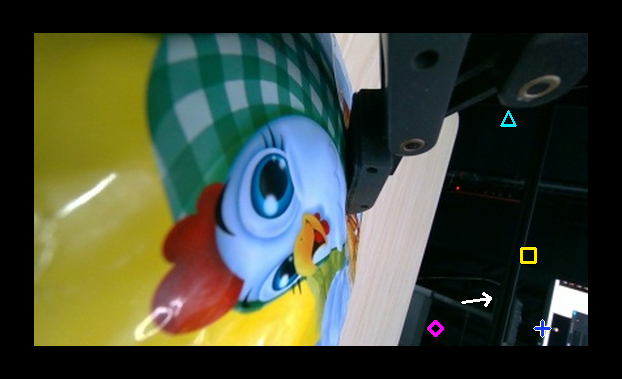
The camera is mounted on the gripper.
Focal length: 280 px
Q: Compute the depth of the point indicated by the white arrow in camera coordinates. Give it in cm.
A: 152
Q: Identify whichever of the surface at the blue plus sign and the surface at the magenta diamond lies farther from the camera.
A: surface at the magenta diamond
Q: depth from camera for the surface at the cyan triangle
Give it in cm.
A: 130
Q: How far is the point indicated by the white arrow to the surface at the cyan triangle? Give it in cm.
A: 94
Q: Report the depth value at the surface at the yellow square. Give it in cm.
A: 137
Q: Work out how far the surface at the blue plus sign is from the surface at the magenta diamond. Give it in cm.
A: 57
